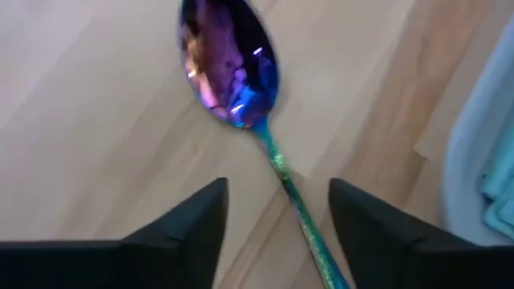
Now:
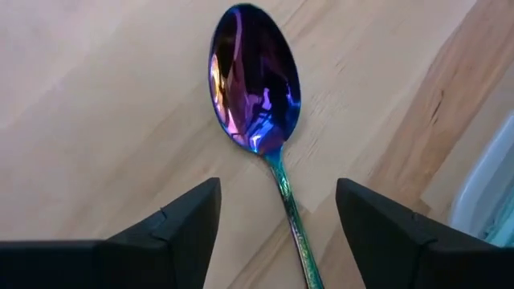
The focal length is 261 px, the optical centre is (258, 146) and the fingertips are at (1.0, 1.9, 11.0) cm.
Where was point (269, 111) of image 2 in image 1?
[246, 81]
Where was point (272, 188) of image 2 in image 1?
[264, 160]
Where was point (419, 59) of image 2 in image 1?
[396, 10]
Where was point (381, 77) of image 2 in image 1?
[359, 33]
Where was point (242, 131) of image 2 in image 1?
[225, 105]
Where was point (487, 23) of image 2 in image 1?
out of view
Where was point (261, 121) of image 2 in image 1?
[241, 92]
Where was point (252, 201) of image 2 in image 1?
[246, 175]
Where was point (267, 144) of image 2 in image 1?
[251, 116]
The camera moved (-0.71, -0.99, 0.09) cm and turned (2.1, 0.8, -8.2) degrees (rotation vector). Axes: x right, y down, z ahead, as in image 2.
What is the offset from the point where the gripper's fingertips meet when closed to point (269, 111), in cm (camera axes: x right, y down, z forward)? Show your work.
Match in image 1: (246, 81)
Lens distortion: small
Corrected for the turn = (246, 81) rotated by (-2.1, -0.8, 8.2) degrees = (251, 90)
Parallax in y = 90 - 111 = -21 px
Pixels from centre = 90 - 146 = -56 px
Depth = (focal length * move down - pixels from centre * move ahead) / parallax = (261 * (-0.99) - (-56) * 0.09) / (-21) = (-258.39 - (-5.04)) / (-21) = -253.35 / (-21) = 12.1 cm
Right of the camera = (x - centre x) * depth / focal length = (269 - 258) * 12.1 / 261 = 0.5 cm
Down from the camera = (y - centre y) * depth / focal length = (111 - 146) * 12.1 / 261 = -1.6 cm
From the fingertips = (right, down, depth) - fingertips = (0.5, -1.6, 12.1) - (1.0, 1.9, 11.0) = (-0.5, -3.5, 1.1) cm
Between the fingers? no
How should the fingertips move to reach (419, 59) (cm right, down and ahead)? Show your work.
Match in image 1: (396, 10)
Lens distortion: small
Corrected for the turn = (396, 10) rotated by (-2.1, -0.8, 8.2) degrees = (406, 43)
Parallax in y = 43 - 59 = -16 px
Pixels from centre = 43 - 146 = -103 px
Depth = (focal length * move down - pixels from centre * move ahead) / parallax = (261 * (-0.99) - (-103) * 0.09) / (-16) = (-258.39 - (-9.27)) / (-16) = -249.12 / (-16) = 15.6 cm
Right of the camera = (x - centre x) * depth / focal length = (419 - 258) * 15.6 / 261 = 9.6 cm
Down from the camera = (y - centre y) * depth / focal length = (59 - 146) * 15.6 / 261 = -5.2 cm
From the fingertips = (right, down, depth) - fingertips = (9.6, -5.2, 15.6) - (1.0, 1.9, 11.0) = (8.6, -7.1, 4.6) cm
Between the fingers? no
